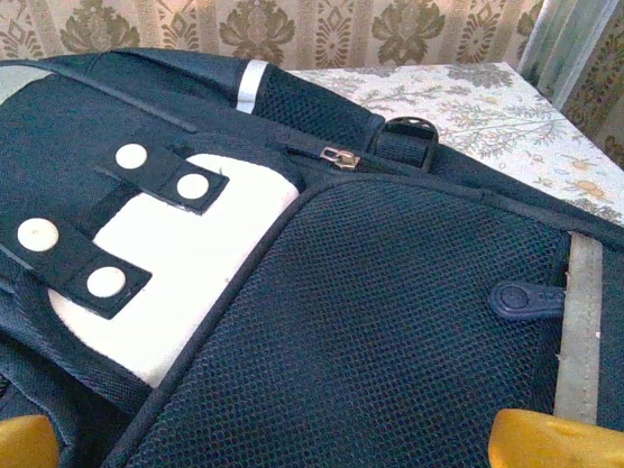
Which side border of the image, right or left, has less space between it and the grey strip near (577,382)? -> right
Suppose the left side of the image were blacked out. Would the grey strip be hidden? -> no
